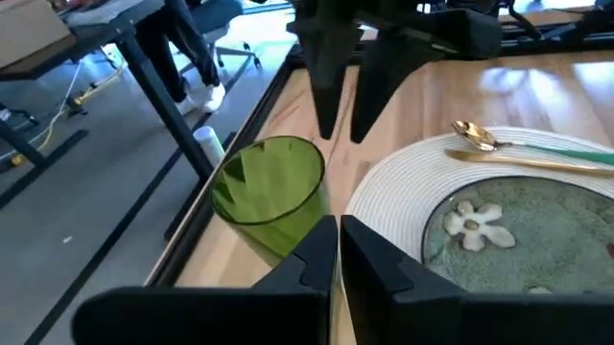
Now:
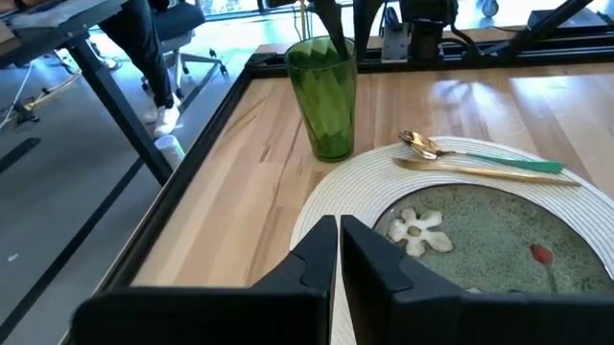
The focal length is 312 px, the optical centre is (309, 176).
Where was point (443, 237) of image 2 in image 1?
[504, 232]
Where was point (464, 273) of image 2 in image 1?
[530, 271]
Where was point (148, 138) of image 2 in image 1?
[186, 129]
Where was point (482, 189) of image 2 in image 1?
[547, 182]
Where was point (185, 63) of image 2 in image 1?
[220, 56]
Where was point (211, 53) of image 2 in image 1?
[245, 46]
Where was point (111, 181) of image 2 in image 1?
[152, 171]
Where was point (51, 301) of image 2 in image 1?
[100, 281]
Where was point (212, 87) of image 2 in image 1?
[246, 80]
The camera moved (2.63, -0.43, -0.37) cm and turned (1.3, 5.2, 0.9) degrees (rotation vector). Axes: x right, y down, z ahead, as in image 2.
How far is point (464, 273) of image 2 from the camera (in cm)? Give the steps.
Same point in image 1: (530, 271)
Lens distortion: small
With the camera's turn undone = (530, 271) rotated by (-1.3, -5.2, -0.9) degrees = (493, 270)
Shift in x = 493 - 464 = 29 px
Pixels from centre = 493 - 309 = 184 px
Depth = (focal length * move right - pixels from centre * move ahead) / shift = (312 * 2.63 - 184 * (-0.37)) / 29 = (820.56 - (-68.08)) / 29 = 888.64 / 29 = 30.6 cm
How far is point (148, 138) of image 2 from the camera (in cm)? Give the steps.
Same point in image 1: (186, 129)
Lens distortion: small
With the camera's turn undone = (186, 129) rotated by (-1.3, -5.2, -0.9) degrees = (152, 137)
Shift in x = 152 - 148 = 4 px, too small to triangulate
Depth by eye ~ 142.6 cm
